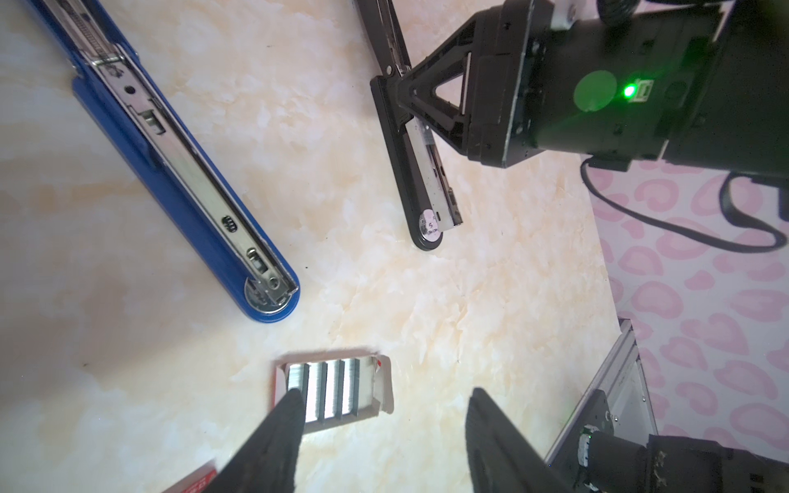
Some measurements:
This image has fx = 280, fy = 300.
tool tip to the staples located at column 324, row 392 along axis: 66 millimeters
gripper-frame in-plane TCP move to the blue stapler located at column 192, row 183: left by 96 millimeters, up by 51 millimeters
sideways offset of the staples located at column 324, row 392 from fingertips: left by 39 millimeters
forward gap from the gripper tips along the tool axis to the blue stapler located at column 192, row 183: 78 millimeters
